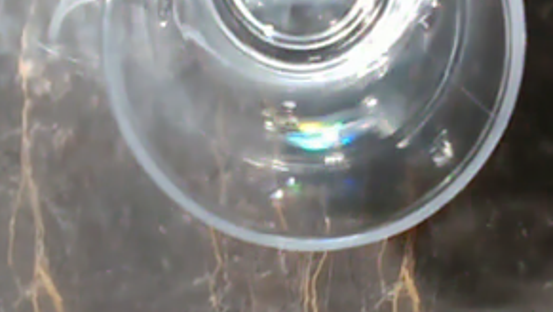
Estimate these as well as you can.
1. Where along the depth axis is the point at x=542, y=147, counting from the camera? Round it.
13 inches.
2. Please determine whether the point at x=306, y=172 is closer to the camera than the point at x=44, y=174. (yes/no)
Yes.
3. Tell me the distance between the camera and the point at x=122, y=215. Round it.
13 inches.
